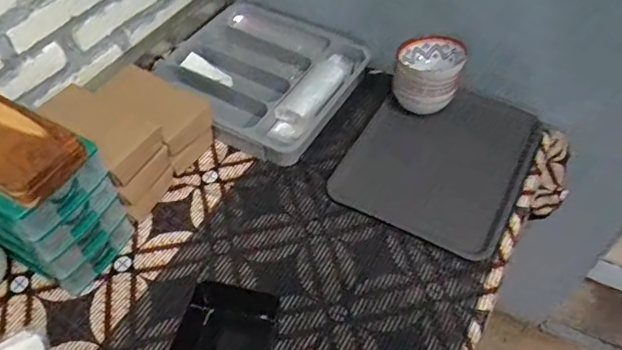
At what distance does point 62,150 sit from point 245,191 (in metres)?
0.335

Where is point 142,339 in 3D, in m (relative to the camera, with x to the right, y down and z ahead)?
(-0.235, 0.229, 0.707)

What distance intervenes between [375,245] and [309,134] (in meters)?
0.256

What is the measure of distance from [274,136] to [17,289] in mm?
474

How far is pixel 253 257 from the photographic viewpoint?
796 millimetres

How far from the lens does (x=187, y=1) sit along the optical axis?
108.0cm

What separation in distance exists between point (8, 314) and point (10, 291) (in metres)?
0.038

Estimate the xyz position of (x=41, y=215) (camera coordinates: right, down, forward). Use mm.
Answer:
(-325, 49, 615)

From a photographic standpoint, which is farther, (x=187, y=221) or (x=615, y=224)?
(x=615, y=224)

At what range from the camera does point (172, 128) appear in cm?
89.6

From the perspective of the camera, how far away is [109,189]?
2.409ft

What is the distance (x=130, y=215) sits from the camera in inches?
31.57

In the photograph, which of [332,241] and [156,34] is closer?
[332,241]

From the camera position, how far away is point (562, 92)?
47.79 inches

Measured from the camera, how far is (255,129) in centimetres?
91.8

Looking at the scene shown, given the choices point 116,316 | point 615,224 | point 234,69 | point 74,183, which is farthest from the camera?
point 615,224

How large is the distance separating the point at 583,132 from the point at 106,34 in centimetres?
91.4

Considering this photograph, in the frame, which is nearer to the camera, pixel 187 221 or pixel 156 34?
pixel 187 221

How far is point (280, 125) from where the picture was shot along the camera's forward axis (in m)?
0.941

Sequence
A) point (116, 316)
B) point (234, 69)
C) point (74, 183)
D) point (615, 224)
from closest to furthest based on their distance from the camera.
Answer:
point (74, 183)
point (116, 316)
point (234, 69)
point (615, 224)

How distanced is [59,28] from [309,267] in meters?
0.557

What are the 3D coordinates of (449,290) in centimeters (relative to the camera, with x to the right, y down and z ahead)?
(20.7, 17.2, 75.3)

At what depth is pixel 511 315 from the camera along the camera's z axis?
5.365 feet
